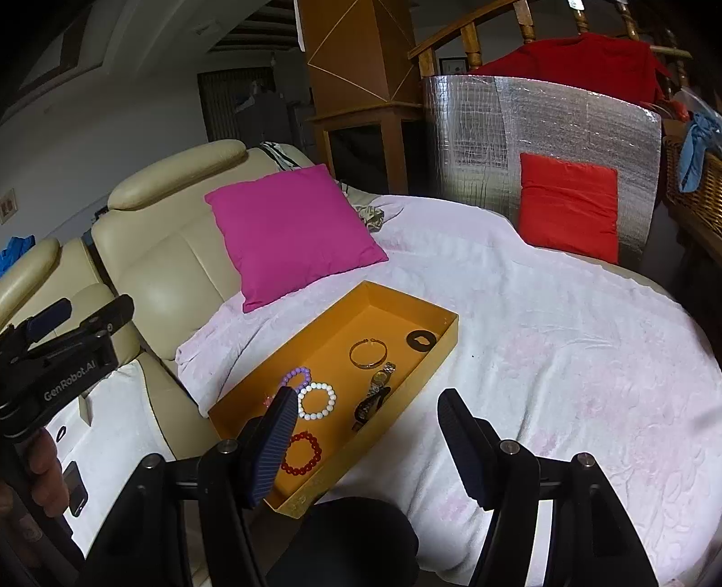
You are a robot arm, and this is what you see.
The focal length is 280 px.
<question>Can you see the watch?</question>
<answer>Yes</answer>
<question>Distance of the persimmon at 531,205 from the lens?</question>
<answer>I can't answer that: there isn't a persimmon in the photo.</answer>
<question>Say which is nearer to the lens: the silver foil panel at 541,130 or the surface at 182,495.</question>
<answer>The surface at 182,495</answer>
